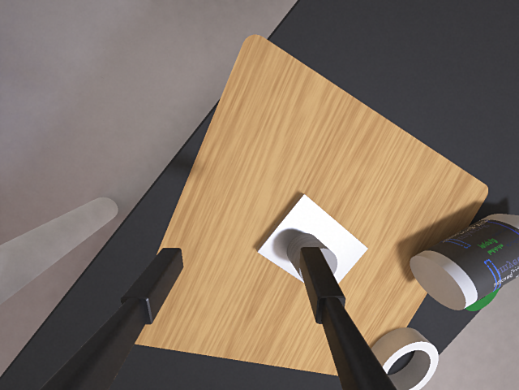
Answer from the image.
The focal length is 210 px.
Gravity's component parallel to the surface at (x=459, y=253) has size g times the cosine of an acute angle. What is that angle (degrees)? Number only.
14
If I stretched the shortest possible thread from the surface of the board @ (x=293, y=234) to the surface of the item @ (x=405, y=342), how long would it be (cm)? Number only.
13.5
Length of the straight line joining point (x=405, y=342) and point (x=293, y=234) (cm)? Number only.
23.9
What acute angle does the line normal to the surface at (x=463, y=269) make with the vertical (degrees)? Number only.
50
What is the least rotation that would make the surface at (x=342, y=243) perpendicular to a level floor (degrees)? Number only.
90
